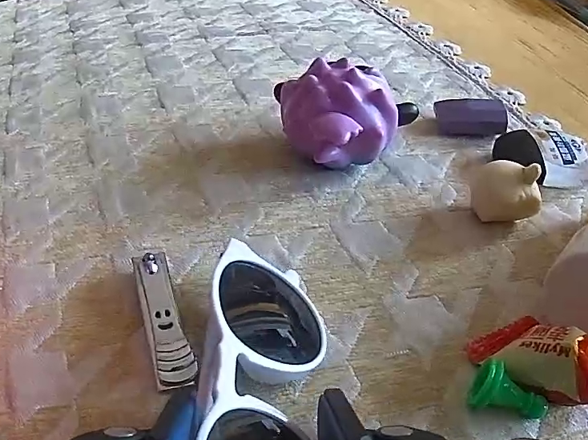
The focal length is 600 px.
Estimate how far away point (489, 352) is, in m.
0.188
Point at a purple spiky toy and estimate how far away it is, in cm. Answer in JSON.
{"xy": [341, 115], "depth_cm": 23.8}
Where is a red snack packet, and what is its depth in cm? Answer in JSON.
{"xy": [564, 364], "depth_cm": 16.3}
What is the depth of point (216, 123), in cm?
29.8
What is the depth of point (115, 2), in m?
0.443
